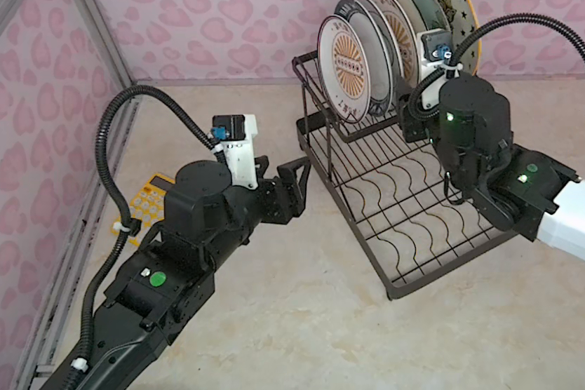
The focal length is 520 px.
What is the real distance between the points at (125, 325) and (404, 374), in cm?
49.2
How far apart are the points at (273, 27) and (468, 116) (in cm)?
72.4
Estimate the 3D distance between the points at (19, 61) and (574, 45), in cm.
86.8
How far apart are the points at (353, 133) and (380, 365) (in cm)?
37.3
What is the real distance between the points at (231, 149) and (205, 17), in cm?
60.2
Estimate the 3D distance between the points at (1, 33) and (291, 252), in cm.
58.5
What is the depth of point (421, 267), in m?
0.915
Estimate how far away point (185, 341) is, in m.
0.857
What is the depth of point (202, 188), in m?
0.525
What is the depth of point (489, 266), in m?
0.934
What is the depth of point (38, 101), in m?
0.947
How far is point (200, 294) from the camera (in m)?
0.528
